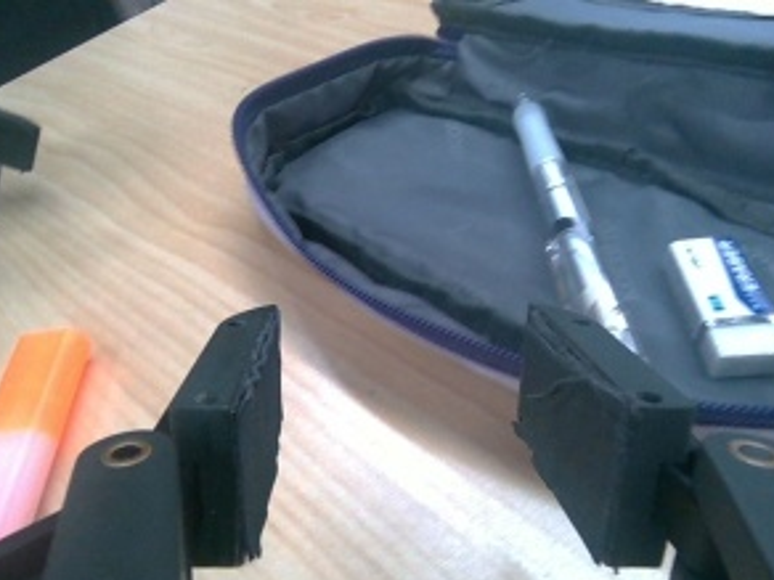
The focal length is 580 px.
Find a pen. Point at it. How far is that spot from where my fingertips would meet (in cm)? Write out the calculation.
Where the fingertips would meet: pixel (399, 350), depth ≈ 11.2 cm
Pen: pixel (587, 295), depth ≈ 15.7 cm
Ahead = object depth - fingertip depth = 15.7 - 11.2 = 4.5 cm
Right of the fingertips ≈ 5.5 cm
Down from the fingertips ≈ -1.2 cm
Straight-line distance = √(ahead² + right² + down²) = √(4.5² + 5.5² + (-1.2)²) = 7.2 cm
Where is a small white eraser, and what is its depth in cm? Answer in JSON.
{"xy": [735, 327], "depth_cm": 14.9}
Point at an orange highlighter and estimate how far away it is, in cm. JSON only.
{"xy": [1, 483], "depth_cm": 16.2}
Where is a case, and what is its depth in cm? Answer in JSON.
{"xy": [735, 117], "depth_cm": 19.0}
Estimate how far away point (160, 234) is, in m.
0.251
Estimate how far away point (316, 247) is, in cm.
19.4
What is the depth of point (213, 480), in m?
0.072
